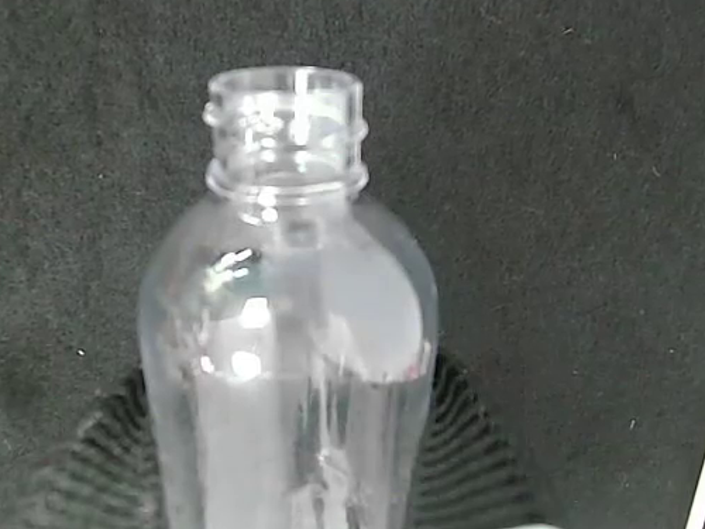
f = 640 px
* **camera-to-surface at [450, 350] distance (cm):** 20.6
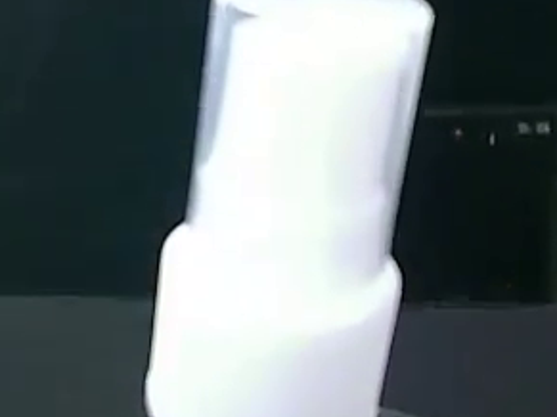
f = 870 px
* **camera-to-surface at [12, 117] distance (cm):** 58.8
